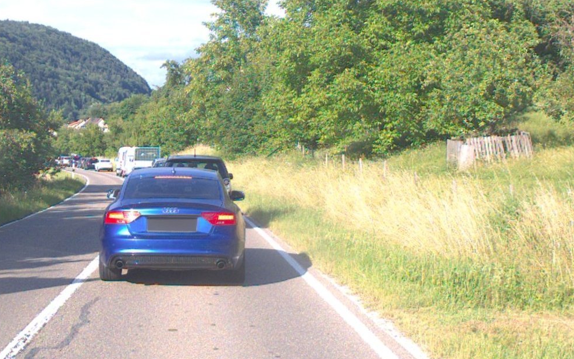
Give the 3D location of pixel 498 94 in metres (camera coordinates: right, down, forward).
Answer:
(6.72, -2.59, 30.78)

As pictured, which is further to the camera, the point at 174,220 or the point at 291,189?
the point at 291,189

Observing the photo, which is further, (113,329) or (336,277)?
(336,277)

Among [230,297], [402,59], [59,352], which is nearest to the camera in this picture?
[59,352]

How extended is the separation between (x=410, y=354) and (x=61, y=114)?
40949 mm

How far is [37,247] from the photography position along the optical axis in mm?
15728

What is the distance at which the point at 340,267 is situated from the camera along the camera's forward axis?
13.0 meters

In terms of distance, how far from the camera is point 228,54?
2890 inches

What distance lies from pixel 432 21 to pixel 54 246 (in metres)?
27.0

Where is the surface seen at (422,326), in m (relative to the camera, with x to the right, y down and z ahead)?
(1.22, 1.27, 8.68)

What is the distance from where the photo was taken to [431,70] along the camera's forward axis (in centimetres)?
3285

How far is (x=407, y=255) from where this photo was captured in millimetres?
12560

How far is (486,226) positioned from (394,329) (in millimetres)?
5360

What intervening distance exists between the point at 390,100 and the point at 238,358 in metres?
31.5

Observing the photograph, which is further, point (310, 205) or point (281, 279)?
point (310, 205)

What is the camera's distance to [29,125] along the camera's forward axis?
40088 millimetres

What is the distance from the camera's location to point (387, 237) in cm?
1602

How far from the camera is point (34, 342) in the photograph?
25.1 feet

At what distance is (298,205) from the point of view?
86.7ft

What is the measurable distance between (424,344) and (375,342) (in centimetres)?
46

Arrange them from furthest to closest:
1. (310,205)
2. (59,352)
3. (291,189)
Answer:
(291,189), (310,205), (59,352)

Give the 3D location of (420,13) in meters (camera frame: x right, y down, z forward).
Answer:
(6.14, -7.33, 43.93)

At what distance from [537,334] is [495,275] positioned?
7.31ft
